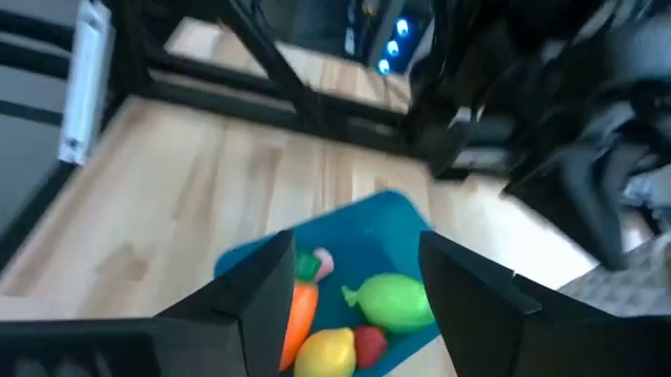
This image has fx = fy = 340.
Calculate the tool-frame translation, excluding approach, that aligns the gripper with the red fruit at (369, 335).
Aligning the claw with the red fruit at (369, 335) in the gripper's own frame takes 18 millimeters to the right and 147 millimeters down.

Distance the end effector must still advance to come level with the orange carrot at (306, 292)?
Roughly 123 millimeters.

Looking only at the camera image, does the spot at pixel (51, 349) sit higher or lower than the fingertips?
The spot at pixel (51, 349) is lower in the camera image.

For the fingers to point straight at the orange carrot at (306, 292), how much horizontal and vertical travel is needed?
Adjust 31 millimeters to the left and 114 millimeters down.

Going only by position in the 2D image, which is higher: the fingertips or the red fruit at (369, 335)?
In the 2D image, the fingertips appear higher than the red fruit at (369, 335).

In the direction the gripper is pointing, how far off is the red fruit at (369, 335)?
Looks like 112 millimeters.

